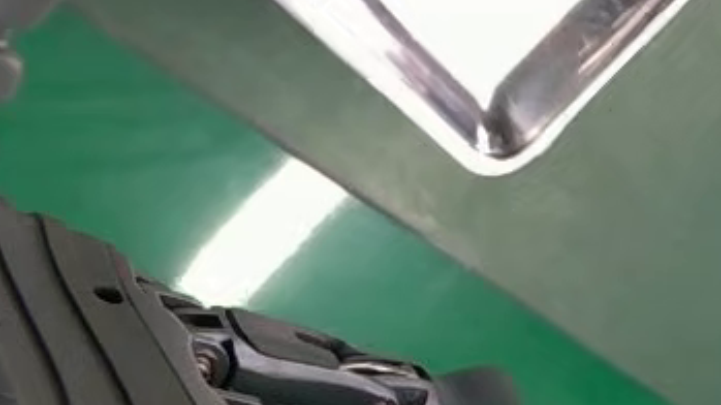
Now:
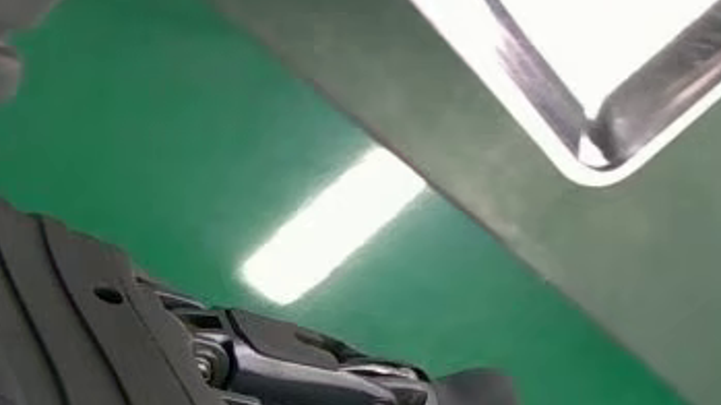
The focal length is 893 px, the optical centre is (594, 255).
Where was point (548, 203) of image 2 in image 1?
[459, 193]
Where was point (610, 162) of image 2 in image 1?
[510, 149]
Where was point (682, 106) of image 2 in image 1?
[574, 90]
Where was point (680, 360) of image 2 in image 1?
[613, 335]
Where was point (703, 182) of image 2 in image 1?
[616, 159]
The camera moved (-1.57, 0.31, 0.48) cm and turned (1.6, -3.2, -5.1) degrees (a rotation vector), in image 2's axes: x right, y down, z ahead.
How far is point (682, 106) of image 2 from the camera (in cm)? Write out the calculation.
Same point in image 1: (574, 90)
Lens distortion: small
Corrected for the turn = (574, 90) rotated by (-1.6, 3.2, 5.1) degrees = (637, 117)
Shift in x = 637 - 682 = -45 px
Pixels from centre = 637 - 594 = 43 px
Depth = (focal length · move right - pixels from centre · move ahead) / shift = (893 · (-1.57) - 43 · 0.48) / (-45) = (-1402.01 - 20.64) / (-45) = -1422.65 / (-45) = 31.6 cm
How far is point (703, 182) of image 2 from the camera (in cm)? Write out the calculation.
Same point in image 1: (616, 159)
Lens distortion: small
Corrected for the turn = (616, 159) rotated by (-1.6, 3.2, 5.1) degrees = (673, 188)
Shift in x = 673 - 703 = -30 px
Pixels from centre = 673 - 594 = 79 px
Depth = (focal length · move right - pixels from centre · move ahead) / shift = (893 · (-1.57) - 79 · 0.48) / (-30) = (-1402.01 - 37.92) / (-30) = -1439.93 / (-30) = 48.0 cm
